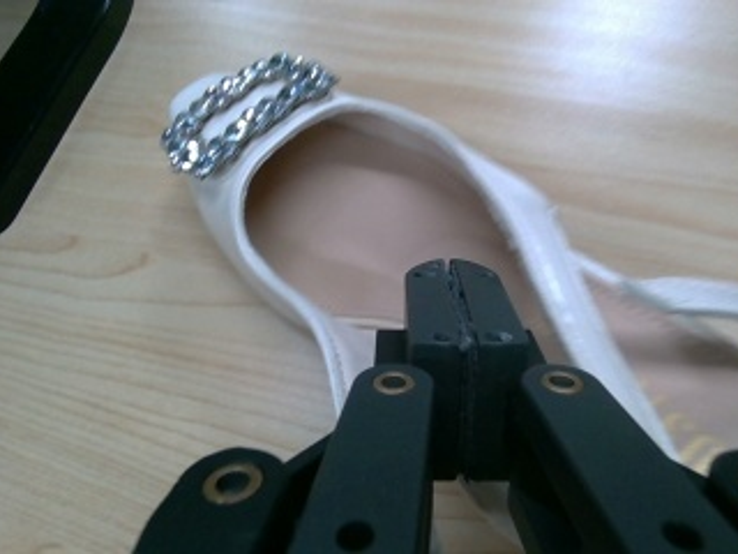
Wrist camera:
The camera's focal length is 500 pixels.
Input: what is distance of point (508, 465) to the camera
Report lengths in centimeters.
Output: 8.1
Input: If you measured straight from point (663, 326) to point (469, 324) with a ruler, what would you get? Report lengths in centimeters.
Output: 9.5
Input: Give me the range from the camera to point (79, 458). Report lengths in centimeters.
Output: 17.1
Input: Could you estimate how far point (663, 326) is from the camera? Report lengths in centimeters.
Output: 14.8
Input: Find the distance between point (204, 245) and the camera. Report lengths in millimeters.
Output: 196
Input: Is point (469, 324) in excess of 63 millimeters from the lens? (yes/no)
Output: yes
